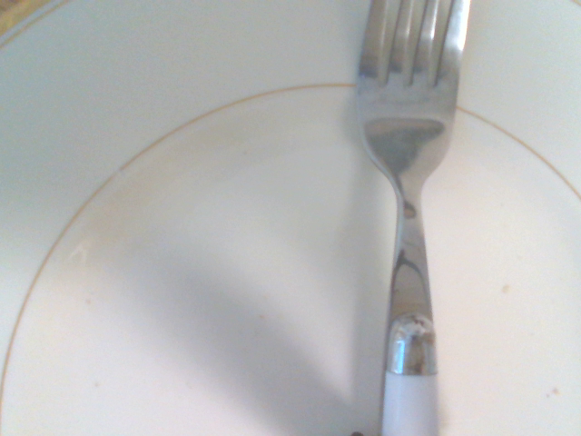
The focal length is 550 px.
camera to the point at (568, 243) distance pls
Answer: 15.5cm
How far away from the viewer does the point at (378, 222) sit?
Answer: 15.2cm
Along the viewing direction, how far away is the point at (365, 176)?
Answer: 15.2cm
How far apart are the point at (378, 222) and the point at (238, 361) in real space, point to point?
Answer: 5.3cm
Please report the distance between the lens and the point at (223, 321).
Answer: 14.3cm
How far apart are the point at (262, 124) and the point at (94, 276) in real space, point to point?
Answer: 5.9cm
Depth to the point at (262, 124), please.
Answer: 14.8cm
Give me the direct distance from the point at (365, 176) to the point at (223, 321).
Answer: 5.5cm
